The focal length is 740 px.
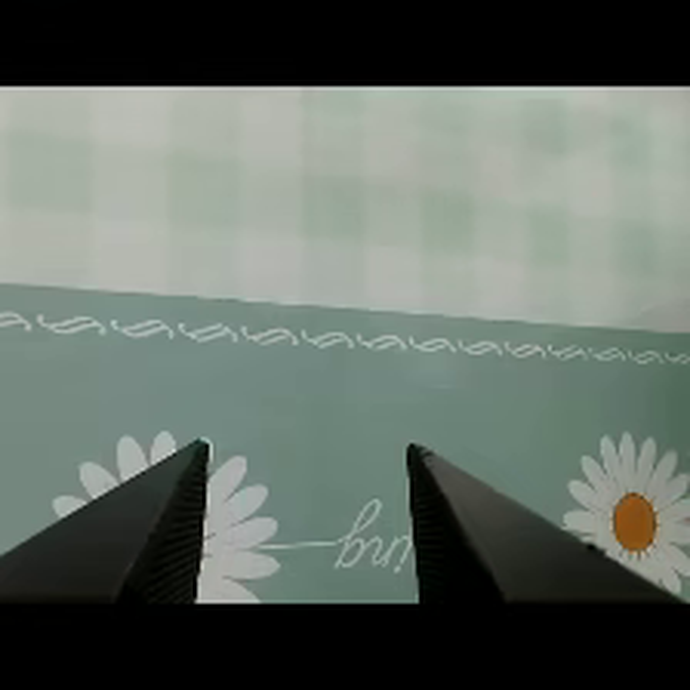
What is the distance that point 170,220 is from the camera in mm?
392

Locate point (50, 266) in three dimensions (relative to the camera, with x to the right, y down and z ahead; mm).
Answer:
(-134, -45, 366)

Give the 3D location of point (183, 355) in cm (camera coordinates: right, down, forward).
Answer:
(-7.2, -0.1, 38.6)

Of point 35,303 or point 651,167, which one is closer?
point 35,303

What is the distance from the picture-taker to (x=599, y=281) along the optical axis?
1.661 ft

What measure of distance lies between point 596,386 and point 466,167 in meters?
0.169

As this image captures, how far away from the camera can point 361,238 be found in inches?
17.20

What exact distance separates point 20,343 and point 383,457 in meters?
0.204

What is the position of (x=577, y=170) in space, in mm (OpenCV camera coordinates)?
(176, -128, 509)

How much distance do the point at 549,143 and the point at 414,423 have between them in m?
0.220

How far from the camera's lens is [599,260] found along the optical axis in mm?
508

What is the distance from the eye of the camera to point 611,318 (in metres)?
0.507

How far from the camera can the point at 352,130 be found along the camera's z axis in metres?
0.442

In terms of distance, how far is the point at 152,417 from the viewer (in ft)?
1.233

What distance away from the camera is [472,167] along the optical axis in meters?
0.474

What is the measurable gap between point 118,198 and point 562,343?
0.961 feet

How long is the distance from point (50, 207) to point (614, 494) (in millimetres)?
388

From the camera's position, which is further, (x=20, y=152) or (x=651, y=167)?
(x=651, y=167)

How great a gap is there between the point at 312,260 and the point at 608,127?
25.6 cm

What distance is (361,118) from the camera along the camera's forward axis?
1.461 ft
